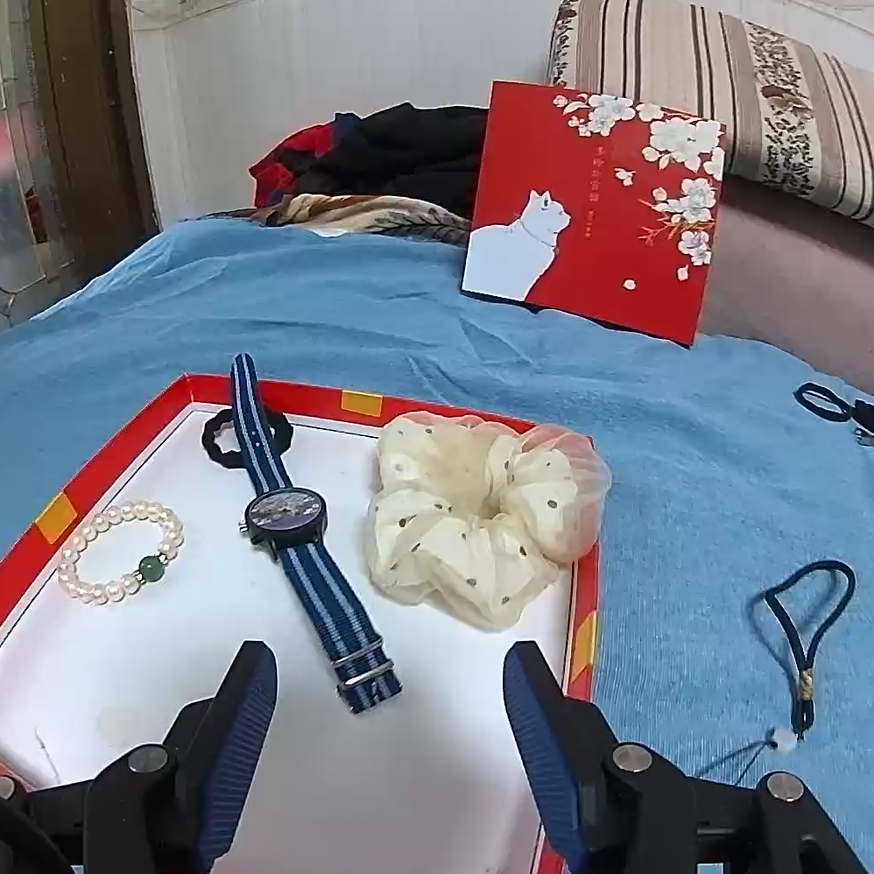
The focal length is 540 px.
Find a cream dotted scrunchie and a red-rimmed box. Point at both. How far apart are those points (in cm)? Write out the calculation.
Cream dotted scrunchie: at (475, 515), depth ≈ 23.8 cm
Red-rimmed box: at (28, 657), depth ≈ 20.6 cm
Difference in the image plane ≈ 22.0 cm
Depth difference = 23.8 - 20.6 = 3.2 cm
Total distance = √(difference in the image plane² + depth difference²) = √(22.0² + 3.2²) = 22.2 cm
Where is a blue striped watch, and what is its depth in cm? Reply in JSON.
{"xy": [286, 518], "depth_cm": 24.1}
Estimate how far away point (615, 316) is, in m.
0.455
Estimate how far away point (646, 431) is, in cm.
33.0
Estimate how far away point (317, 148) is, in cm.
73.5
